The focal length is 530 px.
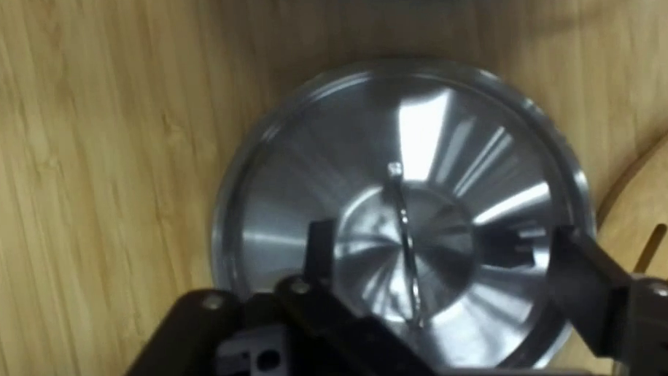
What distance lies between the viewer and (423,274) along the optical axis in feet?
0.566

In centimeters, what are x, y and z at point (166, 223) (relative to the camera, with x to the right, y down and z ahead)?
(-5.4, 1.1, 17.6)

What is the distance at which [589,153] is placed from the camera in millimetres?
169

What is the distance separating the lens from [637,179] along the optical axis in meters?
0.166

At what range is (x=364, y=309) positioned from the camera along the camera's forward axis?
0.571ft

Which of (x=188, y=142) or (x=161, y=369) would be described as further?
(x=188, y=142)

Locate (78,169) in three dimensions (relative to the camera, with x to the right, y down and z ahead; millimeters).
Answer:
(-82, -6, 174)

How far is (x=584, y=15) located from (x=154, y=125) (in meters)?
0.139

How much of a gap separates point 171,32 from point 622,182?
0.150m

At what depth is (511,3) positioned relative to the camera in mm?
163

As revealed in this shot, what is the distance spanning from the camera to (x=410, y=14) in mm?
164

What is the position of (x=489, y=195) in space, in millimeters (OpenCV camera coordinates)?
(49, 2, 167)

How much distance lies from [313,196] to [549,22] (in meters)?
0.091

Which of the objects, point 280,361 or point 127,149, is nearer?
point 280,361

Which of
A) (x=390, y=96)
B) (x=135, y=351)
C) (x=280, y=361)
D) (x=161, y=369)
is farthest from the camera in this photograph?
(x=135, y=351)

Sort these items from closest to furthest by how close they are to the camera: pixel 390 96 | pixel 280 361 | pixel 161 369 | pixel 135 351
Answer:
pixel 161 369
pixel 280 361
pixel 390 96
pixel 135 351

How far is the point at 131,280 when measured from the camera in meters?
0.180

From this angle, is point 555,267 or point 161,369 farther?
point 555,267

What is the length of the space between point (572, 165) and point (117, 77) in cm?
14.5

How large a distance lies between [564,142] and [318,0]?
8.8cm

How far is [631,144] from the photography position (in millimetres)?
168

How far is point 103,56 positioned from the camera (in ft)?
0.552

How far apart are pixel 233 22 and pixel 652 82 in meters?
0.132
